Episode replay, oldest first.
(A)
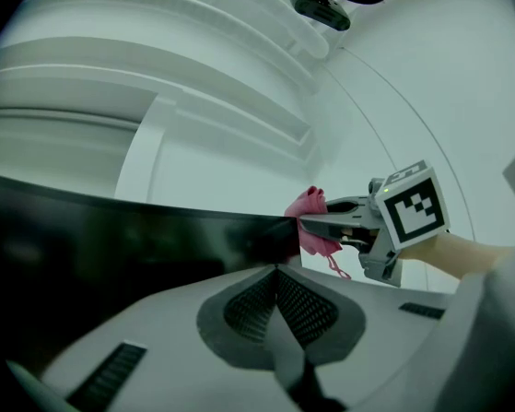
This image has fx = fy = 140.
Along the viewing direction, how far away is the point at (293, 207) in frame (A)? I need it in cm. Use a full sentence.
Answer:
Measured from the camera, the point at (293, 207) in frame (A) is 23 cm away.
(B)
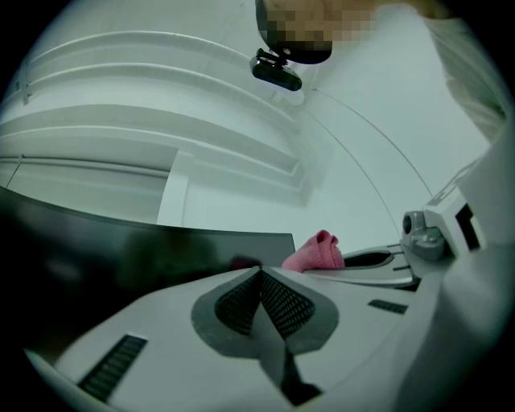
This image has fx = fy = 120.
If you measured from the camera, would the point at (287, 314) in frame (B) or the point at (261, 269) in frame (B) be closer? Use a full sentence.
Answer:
Weighing the point at (287, 314) in frame (B) against the point at (261, 269) in frame (B) for camera distance, the nearer is the point at (287, 314) in frame (B).
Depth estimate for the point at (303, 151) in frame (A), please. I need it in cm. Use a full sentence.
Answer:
The depth at the point at (303, 151) in frame (A) is 99 cm.
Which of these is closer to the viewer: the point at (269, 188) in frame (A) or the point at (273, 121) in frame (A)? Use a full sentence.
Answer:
Checking the point at (269, 188) in frame (A) against the point at (273, 121) in frame (A), the one with less depth is the point at (269, 188) in frame (A).
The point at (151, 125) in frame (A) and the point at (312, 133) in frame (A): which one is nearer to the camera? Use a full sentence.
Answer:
Comparing how far the point at (151, 125) in frame (A) and the point at (312, 133) in frame (A) are from the camera, the nearer is the point at (151, 125) in frame (A).
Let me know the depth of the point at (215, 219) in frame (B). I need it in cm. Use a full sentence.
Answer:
Judging by eye, the point at (215, 219) in frame (B) is 56 cm from the camera.
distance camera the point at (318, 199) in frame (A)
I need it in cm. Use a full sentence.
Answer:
The point at (318, 199) in frame (A) appears at a camera distance of 21 cm.
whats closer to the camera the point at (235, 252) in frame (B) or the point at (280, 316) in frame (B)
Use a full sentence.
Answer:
Of the two, the point at (235, 252) in frame (B) and the point at (280, 316) in frame (B), the one nearest the camera is the point at (280, 316) in frame (B).
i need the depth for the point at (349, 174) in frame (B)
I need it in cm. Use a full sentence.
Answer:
Measured from the camera, the point at (349, 174) in frame (B) is 75 cm away.
